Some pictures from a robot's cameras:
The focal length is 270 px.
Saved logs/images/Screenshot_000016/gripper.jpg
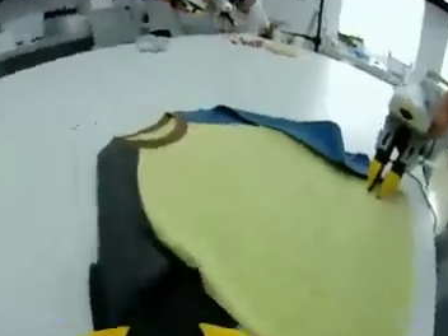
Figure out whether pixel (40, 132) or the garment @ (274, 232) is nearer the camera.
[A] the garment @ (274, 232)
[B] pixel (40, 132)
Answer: [A] the garment @ (274, 232)
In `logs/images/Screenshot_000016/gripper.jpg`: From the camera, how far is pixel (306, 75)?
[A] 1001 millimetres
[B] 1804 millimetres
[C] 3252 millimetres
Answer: [A] 1001 millimetres
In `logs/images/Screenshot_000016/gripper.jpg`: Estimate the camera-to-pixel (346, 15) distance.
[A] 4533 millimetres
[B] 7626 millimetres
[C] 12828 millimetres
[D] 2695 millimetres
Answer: [A] 4533 millimetres
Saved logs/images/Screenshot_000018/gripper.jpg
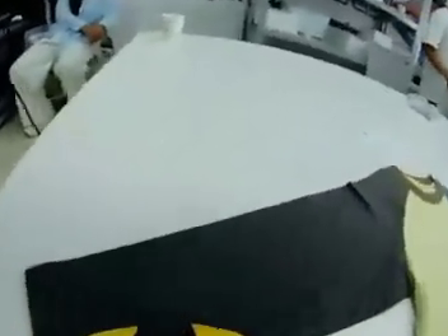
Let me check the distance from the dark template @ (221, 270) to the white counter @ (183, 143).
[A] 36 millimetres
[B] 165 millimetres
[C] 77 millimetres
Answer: [B] 165 millimetres
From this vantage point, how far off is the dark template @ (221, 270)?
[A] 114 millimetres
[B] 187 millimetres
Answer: [B] 187 millimetres
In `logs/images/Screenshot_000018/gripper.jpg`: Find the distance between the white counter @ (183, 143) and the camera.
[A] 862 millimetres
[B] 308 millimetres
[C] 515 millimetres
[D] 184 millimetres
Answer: [B] 308 millimetres
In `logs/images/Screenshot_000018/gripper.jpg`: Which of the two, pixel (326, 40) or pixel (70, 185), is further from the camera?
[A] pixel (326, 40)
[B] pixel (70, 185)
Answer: [A] pixel (326, 40)
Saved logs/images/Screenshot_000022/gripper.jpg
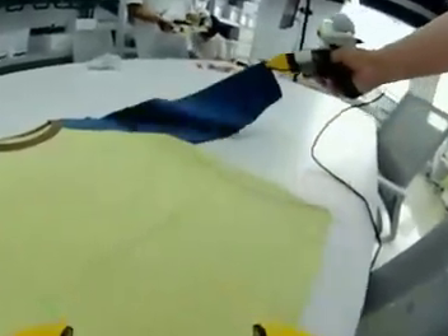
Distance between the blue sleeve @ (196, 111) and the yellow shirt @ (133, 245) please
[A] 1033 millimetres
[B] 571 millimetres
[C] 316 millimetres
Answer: [C] 316 millimetres
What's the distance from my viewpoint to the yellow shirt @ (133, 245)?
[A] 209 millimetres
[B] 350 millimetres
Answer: [A] 209 millimetres
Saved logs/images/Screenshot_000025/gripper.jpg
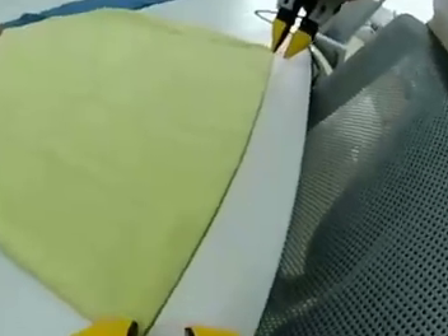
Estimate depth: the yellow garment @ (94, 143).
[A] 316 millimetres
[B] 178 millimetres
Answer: [B] 178 millimetres
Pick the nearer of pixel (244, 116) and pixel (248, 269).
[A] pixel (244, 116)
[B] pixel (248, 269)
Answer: [B] pixel (248, 269)
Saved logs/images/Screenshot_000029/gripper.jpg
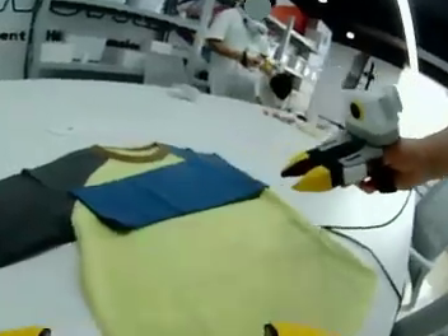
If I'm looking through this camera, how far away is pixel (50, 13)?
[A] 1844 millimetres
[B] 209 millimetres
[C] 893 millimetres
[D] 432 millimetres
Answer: [A] 1844 millimetres
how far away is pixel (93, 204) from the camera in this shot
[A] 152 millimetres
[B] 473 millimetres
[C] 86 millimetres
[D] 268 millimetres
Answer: [D] 268 millimetres
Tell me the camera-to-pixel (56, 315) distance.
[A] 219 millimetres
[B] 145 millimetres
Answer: [B] 145 millimetres
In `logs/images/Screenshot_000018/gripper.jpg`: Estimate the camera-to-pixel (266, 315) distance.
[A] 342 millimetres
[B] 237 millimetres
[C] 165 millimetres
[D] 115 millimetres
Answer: [C] 165 millimetres
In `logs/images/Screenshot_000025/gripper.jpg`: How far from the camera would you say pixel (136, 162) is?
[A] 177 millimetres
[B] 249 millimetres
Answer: [A] 177 millimetres
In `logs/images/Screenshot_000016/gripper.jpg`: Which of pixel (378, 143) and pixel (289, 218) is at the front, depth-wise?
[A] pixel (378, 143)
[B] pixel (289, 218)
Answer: [B] pixel (289, 218)
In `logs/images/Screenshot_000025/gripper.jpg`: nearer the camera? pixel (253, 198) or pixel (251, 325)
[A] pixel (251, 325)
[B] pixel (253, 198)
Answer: [A] pixel (251, 325)
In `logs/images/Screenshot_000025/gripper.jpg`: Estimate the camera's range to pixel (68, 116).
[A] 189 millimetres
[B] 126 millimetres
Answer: [A] 189 millimetres
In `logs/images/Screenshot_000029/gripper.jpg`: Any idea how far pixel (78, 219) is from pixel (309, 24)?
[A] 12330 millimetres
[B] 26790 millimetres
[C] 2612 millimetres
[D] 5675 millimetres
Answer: [D] 5675 millimetres
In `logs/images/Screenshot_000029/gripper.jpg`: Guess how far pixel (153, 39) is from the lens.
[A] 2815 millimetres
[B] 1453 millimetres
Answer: [A] 2815 millimetres
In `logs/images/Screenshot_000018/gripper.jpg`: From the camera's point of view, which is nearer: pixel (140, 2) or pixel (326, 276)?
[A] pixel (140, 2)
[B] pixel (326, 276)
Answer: [B] pixel (326, 276)
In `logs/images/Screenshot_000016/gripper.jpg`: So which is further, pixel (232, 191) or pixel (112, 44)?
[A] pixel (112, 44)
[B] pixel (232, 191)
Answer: [A] pixel (112, 44)
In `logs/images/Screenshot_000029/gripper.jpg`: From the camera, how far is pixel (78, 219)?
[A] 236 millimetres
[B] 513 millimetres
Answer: [A] 236 millimetres
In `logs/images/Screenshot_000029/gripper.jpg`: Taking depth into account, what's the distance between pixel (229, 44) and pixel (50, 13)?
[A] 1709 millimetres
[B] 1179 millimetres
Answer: [A] 1709 millimetres
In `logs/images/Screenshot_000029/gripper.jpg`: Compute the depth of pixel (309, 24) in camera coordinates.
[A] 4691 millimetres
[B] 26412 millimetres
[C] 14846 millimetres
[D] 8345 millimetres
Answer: [A] 4691 millimetres
